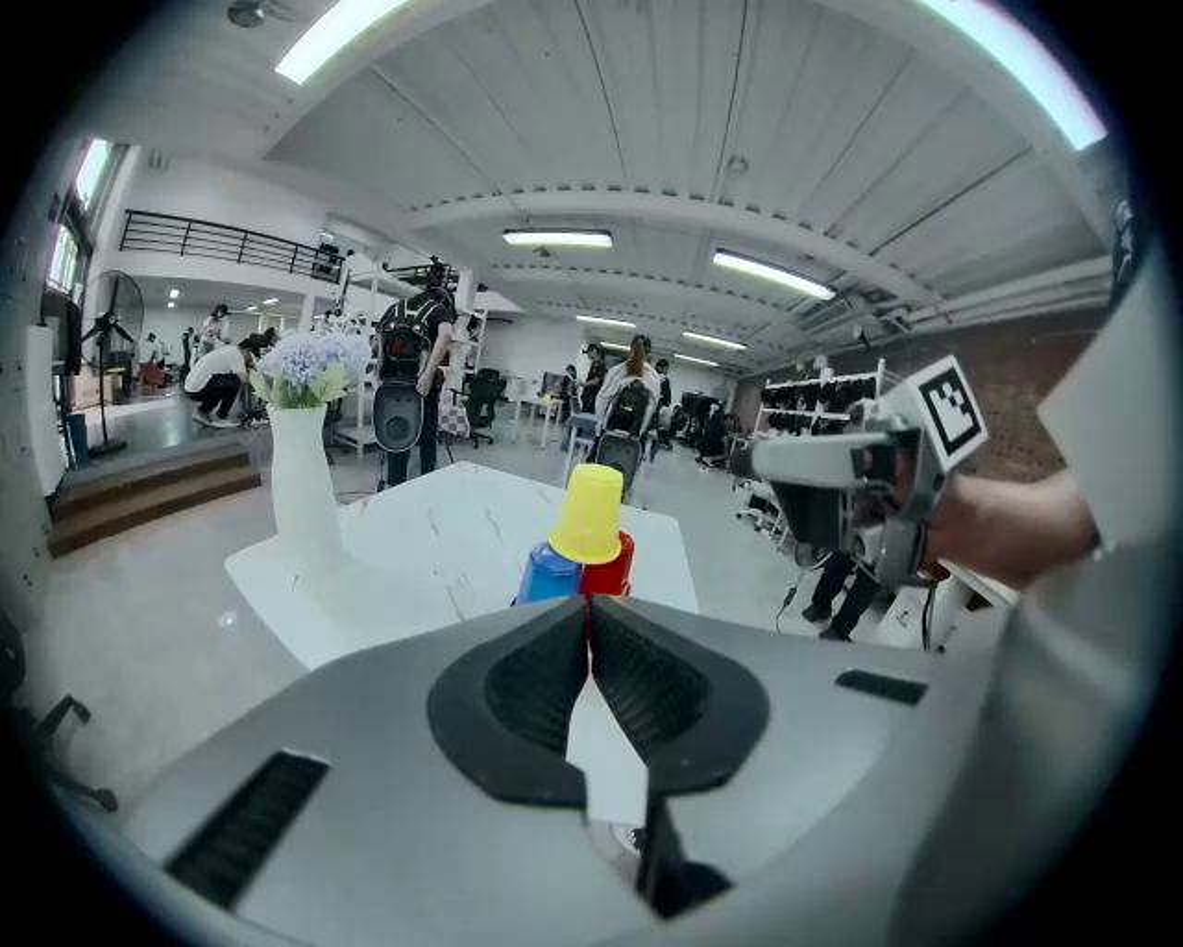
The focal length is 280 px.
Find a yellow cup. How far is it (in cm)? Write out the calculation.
Location: (585, 537)
Edge pixels: (584, 563), (587, 465)
Span in the image = √((587 − 584)² + (563 − 465)²) = 98 px
Actual span ≈ 9.1 cm
Depth = focal length × actual span ÷ span in the image = 280 × 9.1 ÷ 98 = 26.0 cm
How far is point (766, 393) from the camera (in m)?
4.239
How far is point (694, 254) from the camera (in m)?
2.677
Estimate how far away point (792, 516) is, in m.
0.206
